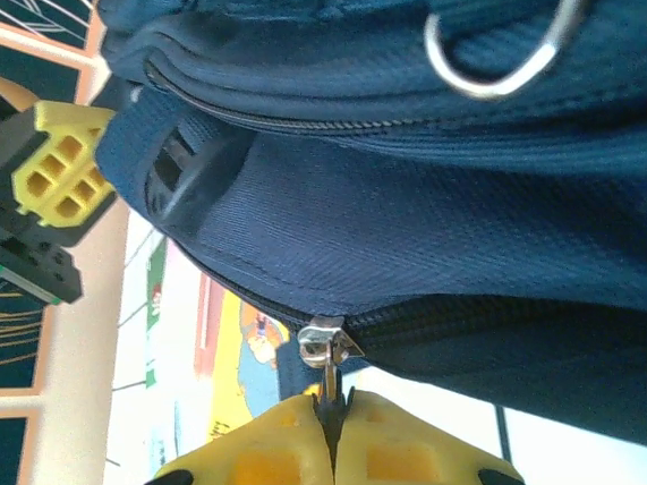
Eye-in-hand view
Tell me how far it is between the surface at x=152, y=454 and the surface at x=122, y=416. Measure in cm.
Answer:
Approx. 21.6 centimeters
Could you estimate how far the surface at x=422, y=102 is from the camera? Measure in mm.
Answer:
Approx. 75 millimeters
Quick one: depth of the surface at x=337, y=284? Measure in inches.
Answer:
Approx. 3.5 inches
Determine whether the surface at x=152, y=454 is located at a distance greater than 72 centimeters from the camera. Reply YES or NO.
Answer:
NO
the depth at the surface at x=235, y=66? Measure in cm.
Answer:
Approx. 10.6 centimeters
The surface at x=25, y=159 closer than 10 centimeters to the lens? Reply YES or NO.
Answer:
NO
